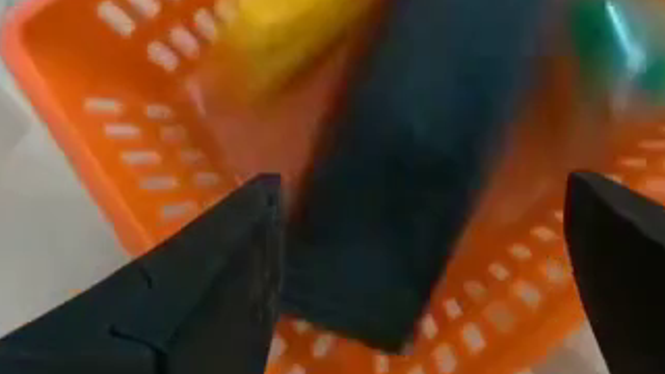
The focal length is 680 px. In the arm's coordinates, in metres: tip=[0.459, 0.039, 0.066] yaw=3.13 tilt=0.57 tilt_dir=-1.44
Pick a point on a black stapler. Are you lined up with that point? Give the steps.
Black stapler: pixel (431, 98)
Going straight down, the gripper lands at: (443, 216)
Offset right in the image ≈ -0.002 m
Offset up in the image ≈ 0.026 m
Image right, in the arm's axes = (cos(yaw), sin(yaw)) = (cos(3.13), sin(3.13)) = (-1.000, 0.012)
Image up, in the arm's axes = (-sin(yaw), cos(yaw)) = (-0.012, -1.000)
Move = offset right × image right + offset up × image up = -0.002 × (-1.000, 0.012) + 0.026 × (-0.012, -1.000) = (0.002, -0.026) m
Goal = tip + move = (0.459, 0.039) + (0.002, -0.026) = (0.461, 0.013) m
Length of the move = √(0.002² + (-0.026)²) = 0.026 m
Lined up (within 0.02 m)? 0.026 ≥ 0.02, so no
